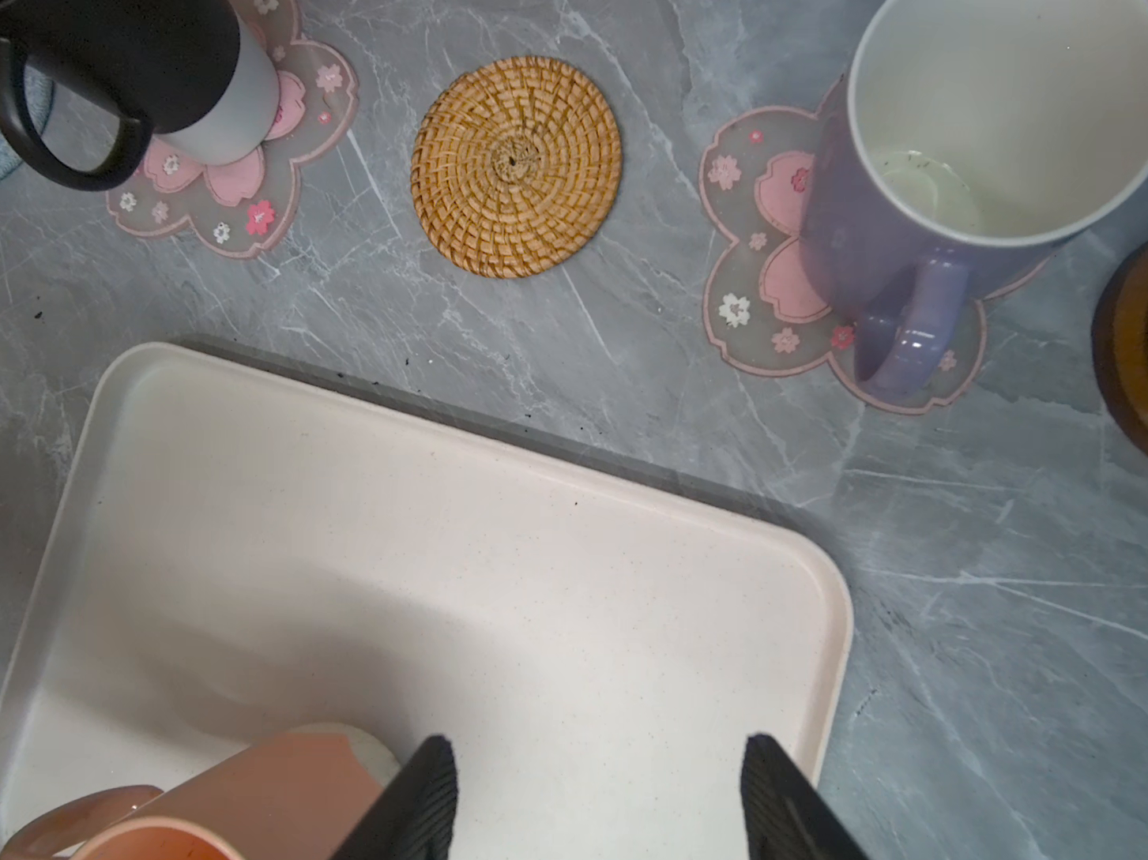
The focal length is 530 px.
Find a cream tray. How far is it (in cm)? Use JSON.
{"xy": [514, 574], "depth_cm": 24.6}
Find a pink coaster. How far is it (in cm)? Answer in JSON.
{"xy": [759, 246], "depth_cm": 24.4}
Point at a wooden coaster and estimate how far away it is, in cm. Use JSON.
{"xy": [1138, 392], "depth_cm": 20.9}
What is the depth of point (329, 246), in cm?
27.9
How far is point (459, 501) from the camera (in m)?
0.253
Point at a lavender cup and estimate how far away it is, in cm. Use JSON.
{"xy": [988, 163], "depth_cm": 21.2}
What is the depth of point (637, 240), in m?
0.256
